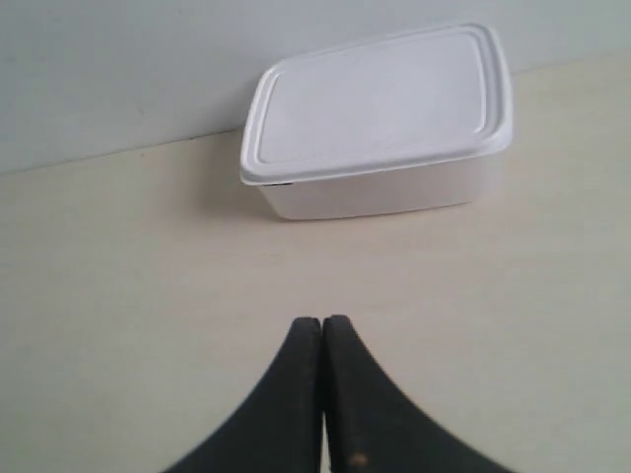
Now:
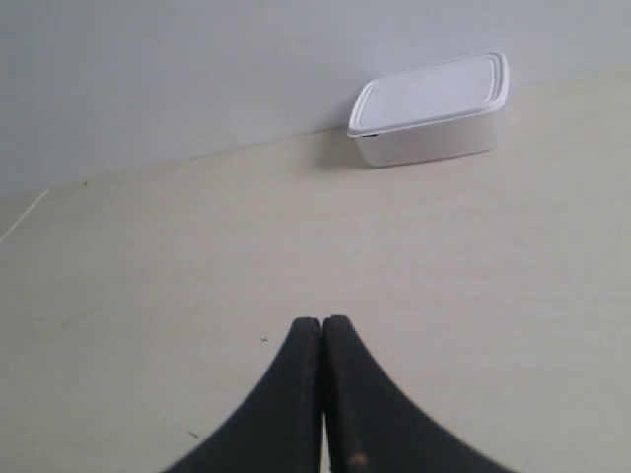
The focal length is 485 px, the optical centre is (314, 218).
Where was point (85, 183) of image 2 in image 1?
out of view
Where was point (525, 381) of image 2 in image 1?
out of view
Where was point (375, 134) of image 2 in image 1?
[288, 183]
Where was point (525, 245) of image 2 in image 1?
[577, 433]
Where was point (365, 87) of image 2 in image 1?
[266, 74]
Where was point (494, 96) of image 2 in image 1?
[491, 124]
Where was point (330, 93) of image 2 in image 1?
[208, 83]
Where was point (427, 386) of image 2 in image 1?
out of view
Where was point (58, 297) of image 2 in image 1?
out of view
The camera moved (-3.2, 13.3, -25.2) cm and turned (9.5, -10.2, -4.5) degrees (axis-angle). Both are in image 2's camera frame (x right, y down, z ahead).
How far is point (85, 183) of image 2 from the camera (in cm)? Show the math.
In image 1: out of view, so can't triangulate
Estimated depth ≈ 97.9 cm
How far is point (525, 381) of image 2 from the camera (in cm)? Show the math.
In image 1: out of view, so can't triangulate
Estimated depth ≈ 36.2 cm
